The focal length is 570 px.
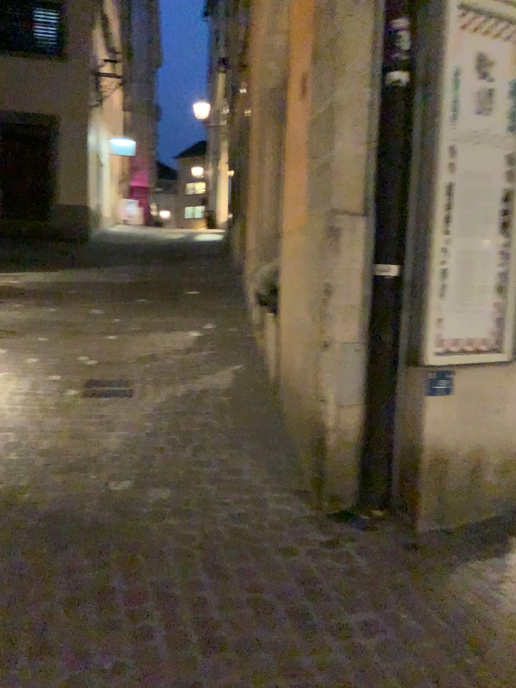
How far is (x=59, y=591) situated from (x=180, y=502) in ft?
2.52

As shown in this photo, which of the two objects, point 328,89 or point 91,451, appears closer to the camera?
point 328,89

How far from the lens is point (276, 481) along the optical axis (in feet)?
9.94

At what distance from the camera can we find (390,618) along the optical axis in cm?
196

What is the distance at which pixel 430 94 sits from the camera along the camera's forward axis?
8.22 feet

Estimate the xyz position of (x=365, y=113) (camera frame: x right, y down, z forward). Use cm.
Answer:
(50, -103, 263)

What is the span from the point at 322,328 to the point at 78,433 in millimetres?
1730

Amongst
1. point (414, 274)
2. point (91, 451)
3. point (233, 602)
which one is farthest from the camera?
point (91, 451)

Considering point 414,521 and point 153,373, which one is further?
point 153,373

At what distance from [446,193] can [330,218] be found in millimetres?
529

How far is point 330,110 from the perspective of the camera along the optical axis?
104 inches

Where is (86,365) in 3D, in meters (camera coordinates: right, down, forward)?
(-1.45, 0.25, 4.86)

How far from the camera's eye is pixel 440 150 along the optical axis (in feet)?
8.36

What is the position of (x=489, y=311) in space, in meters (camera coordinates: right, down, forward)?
(1.12, -0.12, 2.77)

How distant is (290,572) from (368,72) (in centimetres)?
218

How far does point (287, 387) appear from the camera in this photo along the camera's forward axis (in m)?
3.45

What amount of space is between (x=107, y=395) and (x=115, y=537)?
1897 mm

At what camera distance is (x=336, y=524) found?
262 cm

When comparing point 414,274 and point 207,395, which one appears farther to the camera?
point 207,395

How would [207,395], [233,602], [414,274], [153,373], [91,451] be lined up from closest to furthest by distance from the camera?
[233,602], [414,274], [91,451], [207,395], [153,373]

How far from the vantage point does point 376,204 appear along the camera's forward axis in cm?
265

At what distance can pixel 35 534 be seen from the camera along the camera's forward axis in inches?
94.3

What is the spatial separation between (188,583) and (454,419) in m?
1.42
